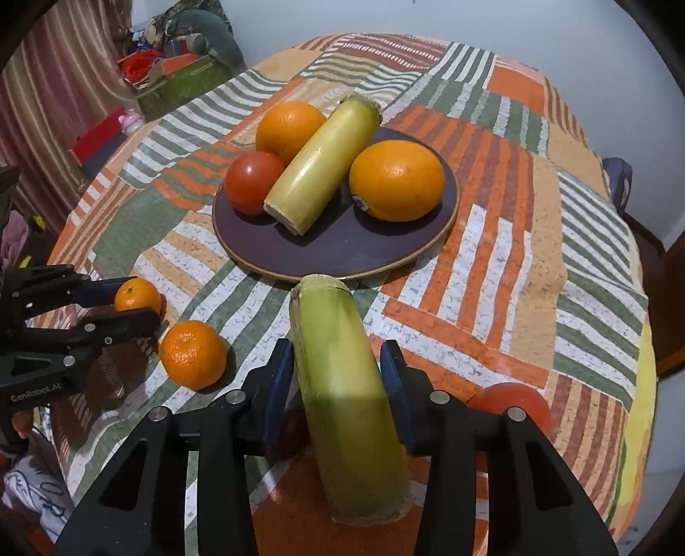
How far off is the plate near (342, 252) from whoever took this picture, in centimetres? ~17.0 cm
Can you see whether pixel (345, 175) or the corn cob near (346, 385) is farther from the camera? pixel (345, 175)
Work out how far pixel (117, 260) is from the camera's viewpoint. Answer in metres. ~0.185 m
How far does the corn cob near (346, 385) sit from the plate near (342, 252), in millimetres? ~94 mm
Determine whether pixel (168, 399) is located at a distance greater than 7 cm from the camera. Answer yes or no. yes
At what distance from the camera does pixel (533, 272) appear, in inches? ~5.8 in
